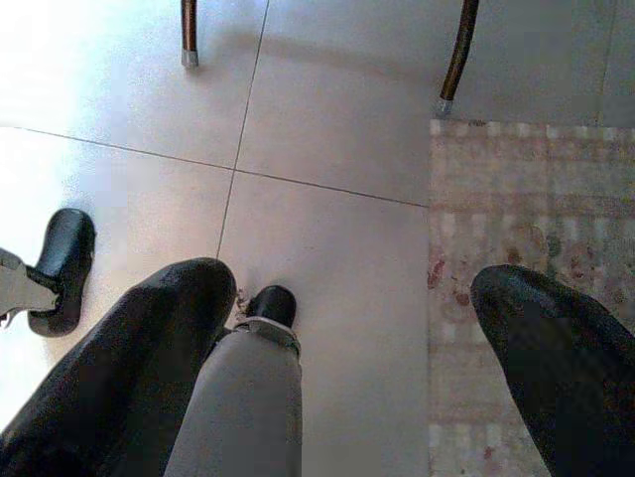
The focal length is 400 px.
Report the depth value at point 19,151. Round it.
About 63 centimeters
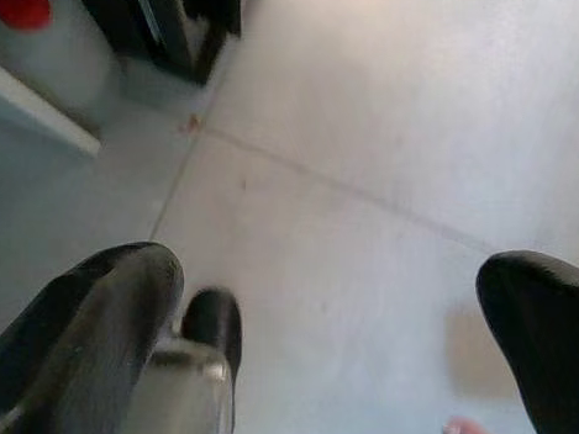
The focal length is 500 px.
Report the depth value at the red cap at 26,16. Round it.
About 40 centimeters
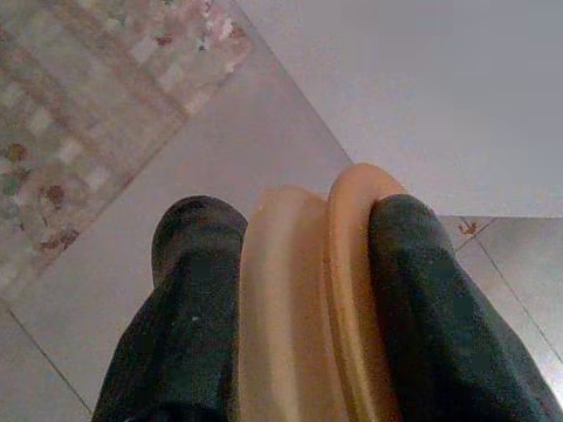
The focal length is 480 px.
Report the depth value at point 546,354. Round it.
About 73 centimeters
